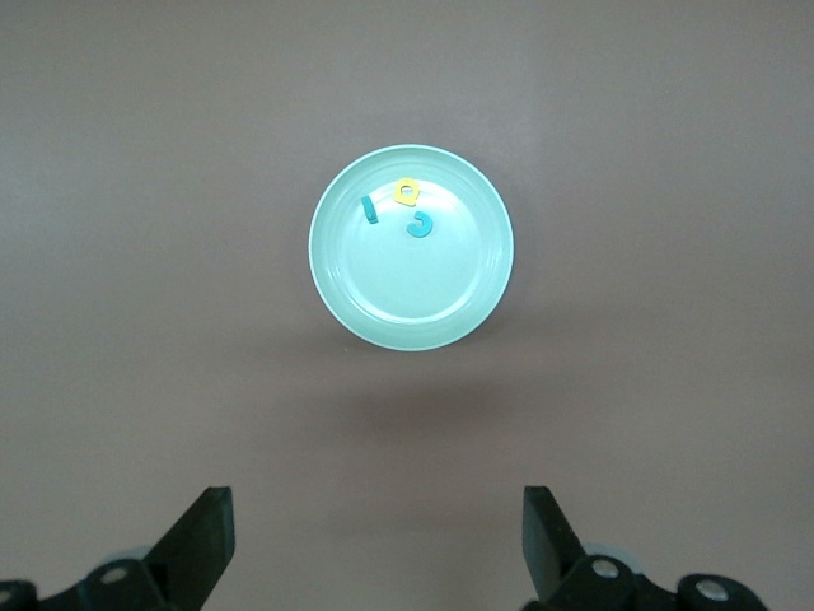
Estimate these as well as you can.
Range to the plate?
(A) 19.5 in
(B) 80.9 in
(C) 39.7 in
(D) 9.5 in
(A)
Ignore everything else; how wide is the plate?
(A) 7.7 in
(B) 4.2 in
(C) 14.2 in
(A)
